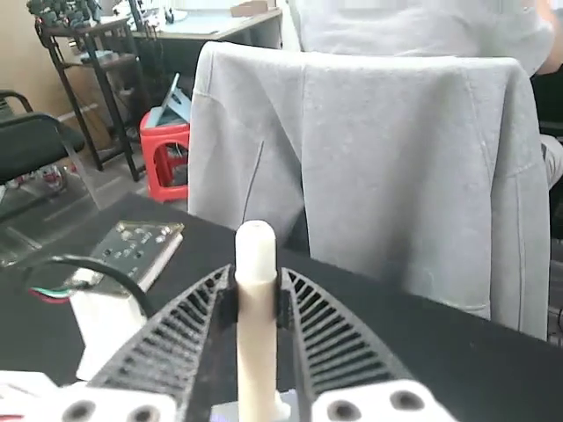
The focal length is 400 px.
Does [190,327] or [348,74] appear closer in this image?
[190,327]

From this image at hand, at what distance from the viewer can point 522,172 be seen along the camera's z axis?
0.48 metres

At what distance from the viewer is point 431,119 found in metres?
0.48

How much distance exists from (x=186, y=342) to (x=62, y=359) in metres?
0.42

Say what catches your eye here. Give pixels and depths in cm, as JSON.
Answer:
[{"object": "grey jacket", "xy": [396, 158], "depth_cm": 51.6}]

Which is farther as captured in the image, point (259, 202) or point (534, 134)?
point (259, 202)

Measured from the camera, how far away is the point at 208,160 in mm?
678

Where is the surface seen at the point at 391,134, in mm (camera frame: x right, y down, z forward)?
(145, -91, 500)

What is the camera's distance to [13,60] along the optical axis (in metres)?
1.80

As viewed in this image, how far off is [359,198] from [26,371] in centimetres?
45.0

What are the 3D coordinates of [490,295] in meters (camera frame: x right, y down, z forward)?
(0.295, 0.123, 0.552)

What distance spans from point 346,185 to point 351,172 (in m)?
0.02

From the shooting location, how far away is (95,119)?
6.505 ft

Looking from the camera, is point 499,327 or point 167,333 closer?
point 167,333

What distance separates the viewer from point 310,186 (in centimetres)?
59.0

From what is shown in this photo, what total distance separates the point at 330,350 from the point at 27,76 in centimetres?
221.6

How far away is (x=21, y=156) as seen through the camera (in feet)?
4.17

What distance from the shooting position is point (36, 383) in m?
0.41
